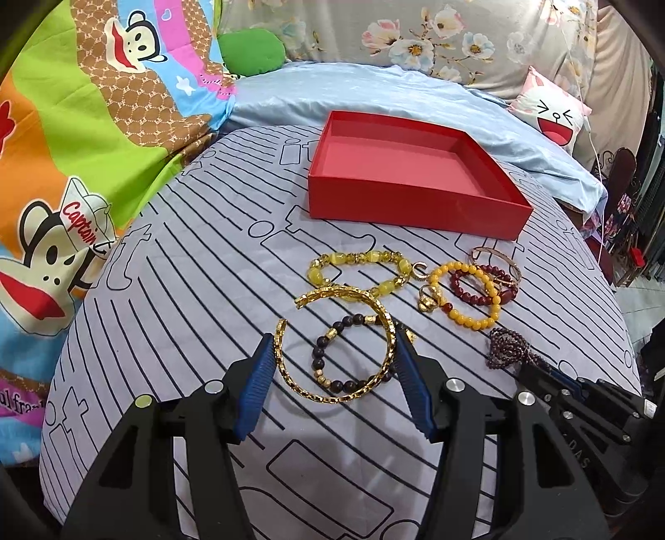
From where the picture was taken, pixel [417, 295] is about 20.0 centimetres away.
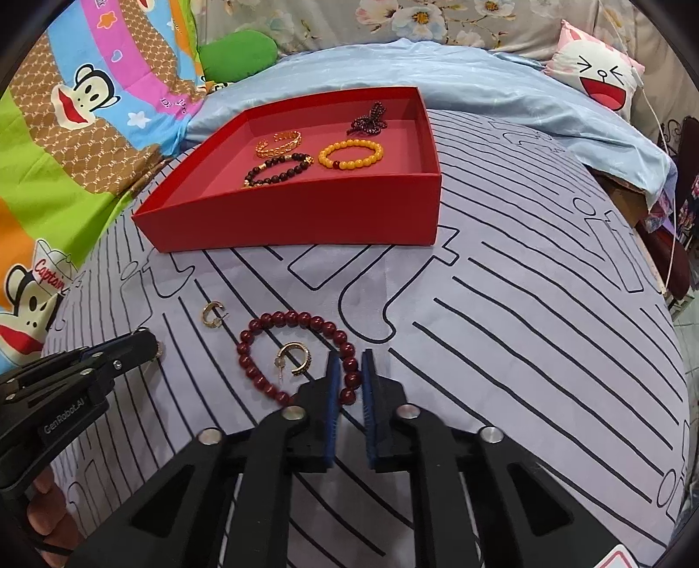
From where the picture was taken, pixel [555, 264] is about 13.9 centimetres away.
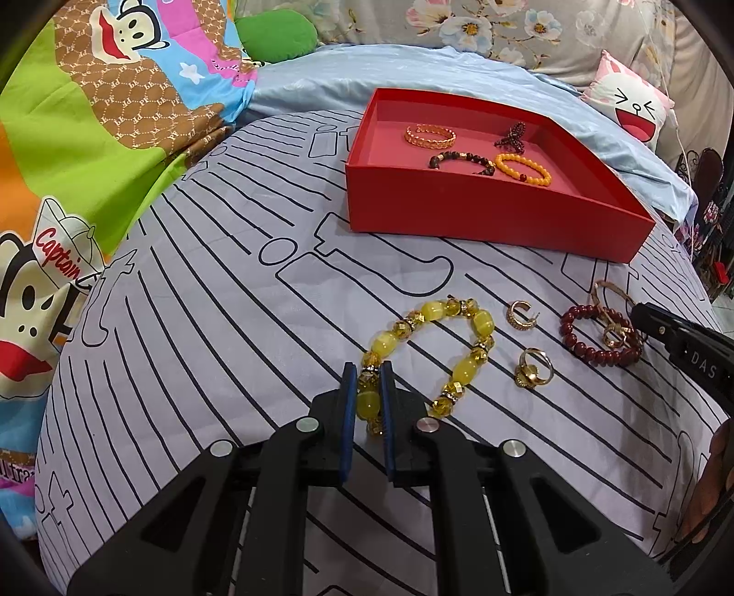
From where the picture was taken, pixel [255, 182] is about 23.1 centimetres away.
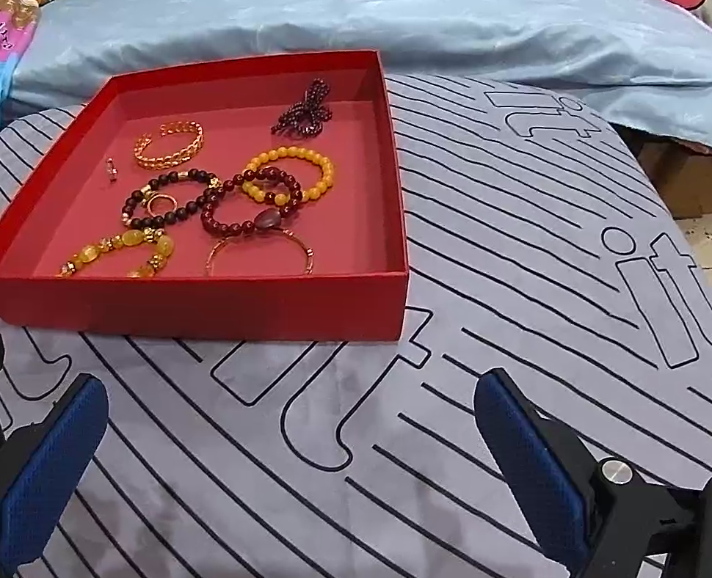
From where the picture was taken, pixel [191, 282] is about 18.3 centimetres away.
